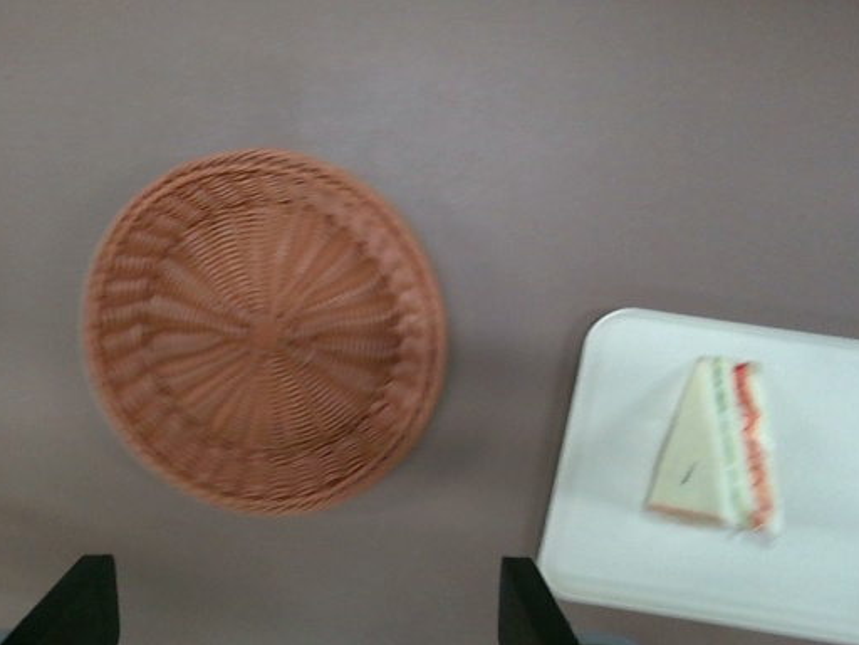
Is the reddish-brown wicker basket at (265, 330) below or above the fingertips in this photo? above
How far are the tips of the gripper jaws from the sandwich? 43.4 cm
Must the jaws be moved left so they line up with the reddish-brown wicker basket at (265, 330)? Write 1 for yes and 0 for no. 1
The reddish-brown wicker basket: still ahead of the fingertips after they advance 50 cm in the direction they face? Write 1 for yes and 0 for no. 0
